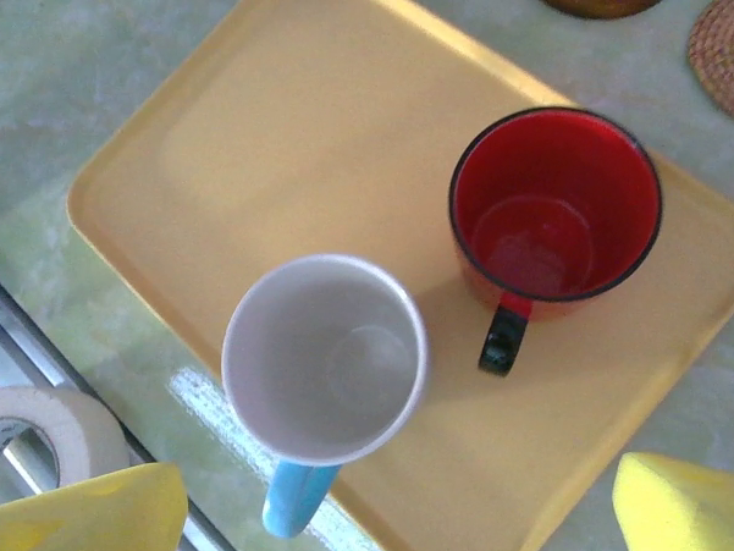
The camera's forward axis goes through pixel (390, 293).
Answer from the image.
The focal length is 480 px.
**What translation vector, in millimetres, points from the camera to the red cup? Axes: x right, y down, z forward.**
[94, -59, 270]

